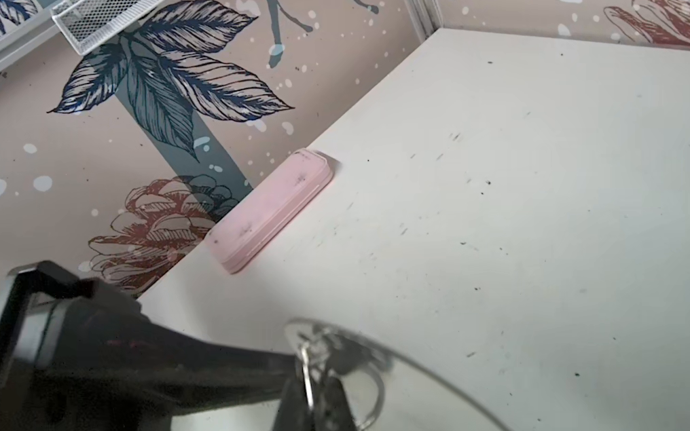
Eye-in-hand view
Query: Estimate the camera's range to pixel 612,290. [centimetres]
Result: 40.8 cm
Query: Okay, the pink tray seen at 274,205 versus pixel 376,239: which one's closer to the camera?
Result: pixel 376,239
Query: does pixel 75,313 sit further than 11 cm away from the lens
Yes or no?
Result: yes
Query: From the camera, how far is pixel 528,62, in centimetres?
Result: 64.6 cm
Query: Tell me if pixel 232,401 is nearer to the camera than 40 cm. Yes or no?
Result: yes
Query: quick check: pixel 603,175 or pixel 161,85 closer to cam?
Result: pixel 603,175
